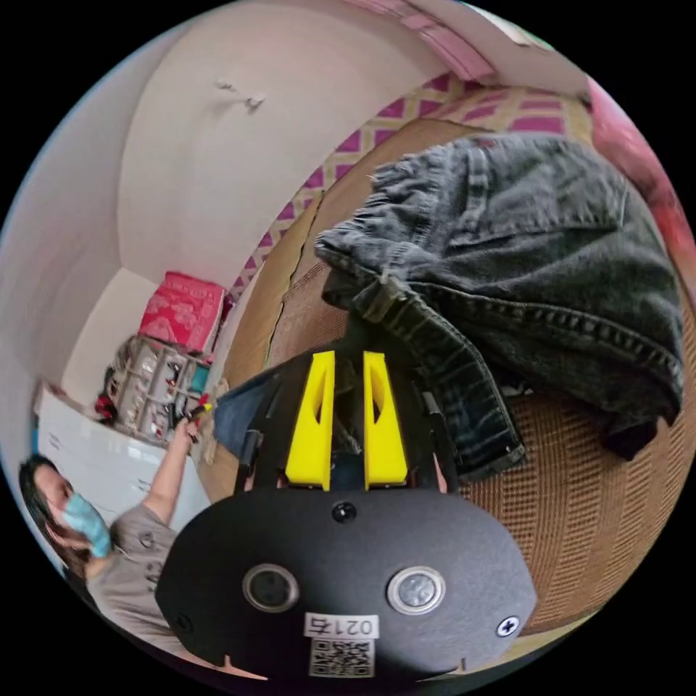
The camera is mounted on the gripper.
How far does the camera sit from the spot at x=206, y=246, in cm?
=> approximately 213.9 centimeters
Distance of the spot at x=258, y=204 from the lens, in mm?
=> approximately 1729 millimeters
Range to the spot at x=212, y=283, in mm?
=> approximately 2772 millimeters
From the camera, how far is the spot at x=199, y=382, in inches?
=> approximately 109.0 inches
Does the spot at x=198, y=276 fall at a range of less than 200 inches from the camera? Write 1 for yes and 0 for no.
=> 1
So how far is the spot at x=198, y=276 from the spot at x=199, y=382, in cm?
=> approximately 168.6 centimeters
